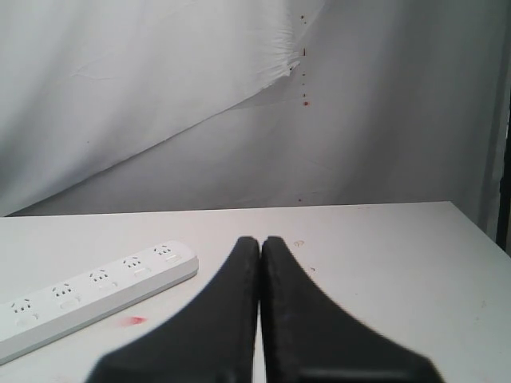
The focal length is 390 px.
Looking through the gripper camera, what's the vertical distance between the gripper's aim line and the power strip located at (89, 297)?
About 210 millimetres down.
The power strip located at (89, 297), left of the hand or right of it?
Easy: left.
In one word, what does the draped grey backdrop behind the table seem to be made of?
Fabric
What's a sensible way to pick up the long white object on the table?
Grip it across its narrow width.
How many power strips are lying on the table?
There is one power strip on the table.
